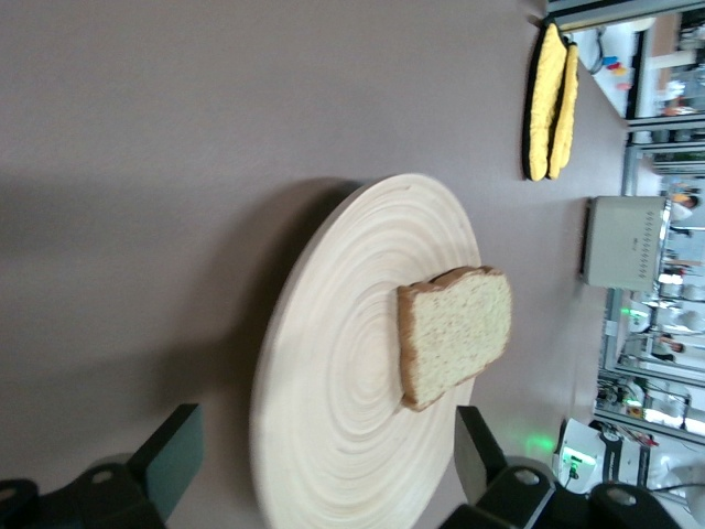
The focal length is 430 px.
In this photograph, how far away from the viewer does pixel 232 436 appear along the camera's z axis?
26.4 centimetres

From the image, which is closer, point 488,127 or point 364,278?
point 364,278

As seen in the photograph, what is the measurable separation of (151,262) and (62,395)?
0.224 ft

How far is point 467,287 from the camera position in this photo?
0.40 meters

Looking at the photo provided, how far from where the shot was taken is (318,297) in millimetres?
272

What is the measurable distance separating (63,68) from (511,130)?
0.56 meters

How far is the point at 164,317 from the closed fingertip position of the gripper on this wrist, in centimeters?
10.9

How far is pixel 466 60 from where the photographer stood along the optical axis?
0.46 metres

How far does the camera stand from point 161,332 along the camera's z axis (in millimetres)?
217

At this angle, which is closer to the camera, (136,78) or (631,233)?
(136,78)

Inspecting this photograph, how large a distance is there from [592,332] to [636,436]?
1.370 ft

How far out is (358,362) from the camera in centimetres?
33.7

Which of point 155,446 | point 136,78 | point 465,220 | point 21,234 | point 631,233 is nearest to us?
point 155,446

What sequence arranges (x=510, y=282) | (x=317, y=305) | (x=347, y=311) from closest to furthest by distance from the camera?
(x=317, y=305)
(x=347, y=311)
(x=510, y=282)

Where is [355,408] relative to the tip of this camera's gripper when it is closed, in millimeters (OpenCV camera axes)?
(10, 48, 174)

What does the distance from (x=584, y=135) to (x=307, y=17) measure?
37.96 inches

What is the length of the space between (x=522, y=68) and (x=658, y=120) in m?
1.32

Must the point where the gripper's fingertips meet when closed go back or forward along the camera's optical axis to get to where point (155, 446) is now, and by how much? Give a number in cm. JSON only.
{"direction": "back", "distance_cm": 4.3}

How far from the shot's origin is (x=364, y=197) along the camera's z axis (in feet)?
0.88

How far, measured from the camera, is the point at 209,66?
222 mm

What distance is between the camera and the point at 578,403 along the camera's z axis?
1434mm

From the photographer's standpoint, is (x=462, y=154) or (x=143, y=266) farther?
(x=462, y=154)

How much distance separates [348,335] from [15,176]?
0.22 meters

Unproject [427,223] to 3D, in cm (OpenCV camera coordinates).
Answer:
(6.1, -3.9, 36.2)

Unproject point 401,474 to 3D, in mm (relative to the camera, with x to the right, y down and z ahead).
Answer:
(42, 187, 387)

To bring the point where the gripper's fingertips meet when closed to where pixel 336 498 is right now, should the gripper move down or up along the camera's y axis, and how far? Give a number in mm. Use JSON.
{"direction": "down", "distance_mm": 107}

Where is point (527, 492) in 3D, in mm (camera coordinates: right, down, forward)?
(40, 52, 99)
